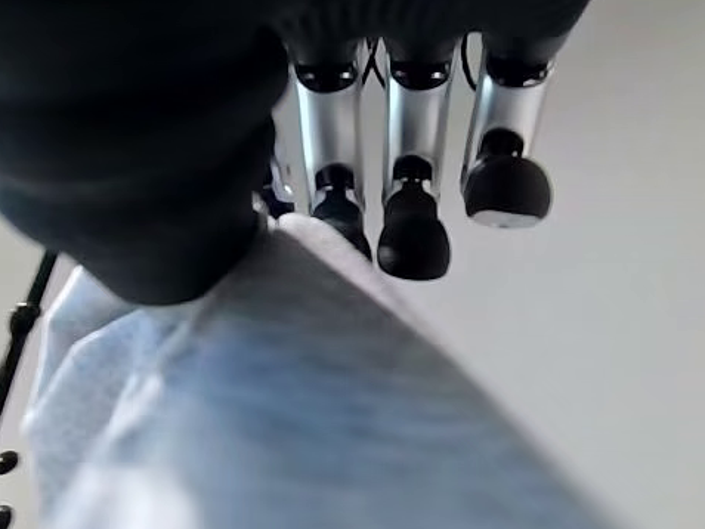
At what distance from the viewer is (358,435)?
0.07 metres

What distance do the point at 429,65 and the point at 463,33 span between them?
0.05m

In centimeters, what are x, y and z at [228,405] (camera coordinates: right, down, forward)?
(-2.0, 2.3, 7.5)

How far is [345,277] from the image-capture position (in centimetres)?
9.4

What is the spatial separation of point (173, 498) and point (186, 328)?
3.0cm

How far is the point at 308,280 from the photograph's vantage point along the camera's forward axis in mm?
92

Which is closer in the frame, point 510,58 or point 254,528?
point 254,528

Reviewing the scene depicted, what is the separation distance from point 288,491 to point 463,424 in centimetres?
3.2

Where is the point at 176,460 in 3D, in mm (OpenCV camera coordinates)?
(-26, 29, 71)

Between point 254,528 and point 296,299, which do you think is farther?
point 296,299

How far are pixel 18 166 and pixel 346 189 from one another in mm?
100

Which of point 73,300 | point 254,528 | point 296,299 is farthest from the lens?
point 73,300

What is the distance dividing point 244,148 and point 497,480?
7.1cm

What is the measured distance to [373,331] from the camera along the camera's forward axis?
87mm

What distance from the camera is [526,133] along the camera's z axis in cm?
12.8

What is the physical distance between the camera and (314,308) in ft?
0.29

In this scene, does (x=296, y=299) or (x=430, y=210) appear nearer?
(x=296, y=299)

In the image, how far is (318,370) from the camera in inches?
3.12

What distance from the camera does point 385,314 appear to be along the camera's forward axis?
0.299ft

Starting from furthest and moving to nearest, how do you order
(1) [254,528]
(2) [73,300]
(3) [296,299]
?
(2) [73,300], (3) [296,299], (1) [254,528]

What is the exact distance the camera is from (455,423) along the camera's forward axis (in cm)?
8.1

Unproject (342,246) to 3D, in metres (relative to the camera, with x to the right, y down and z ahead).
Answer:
(-0.002, -0.004, 0.101)

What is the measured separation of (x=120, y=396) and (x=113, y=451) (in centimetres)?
2.1
